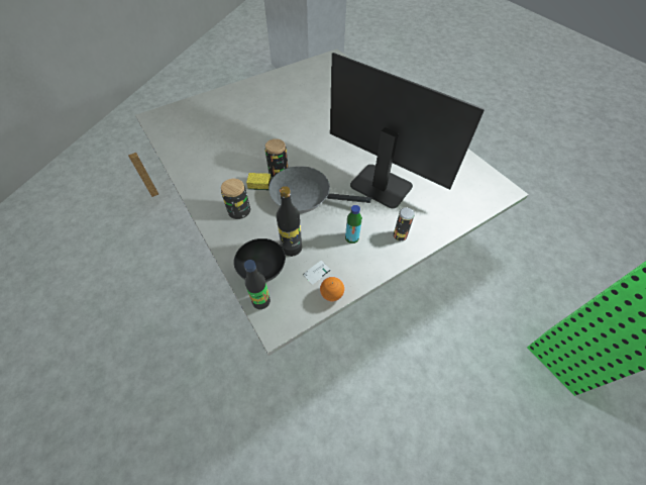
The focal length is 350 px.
### nearer the camera? the jar @ (235, 198) or the bottle @ (256, 286)
the bottle

### Looking at this photo, what's the depth of the can @ (403, 223) (meters)?
1.22 meters

### Between the jar @ (235, 198) and the bottle @ (256, 286), how far is it (meters)?
0.39 meters

### The spot at (395, 233): more than 0.7 meters from the lens or not?
yes

### how far the can @ (403, 223) from the spot at (395, 233)
In meters, please.
0.08 meters

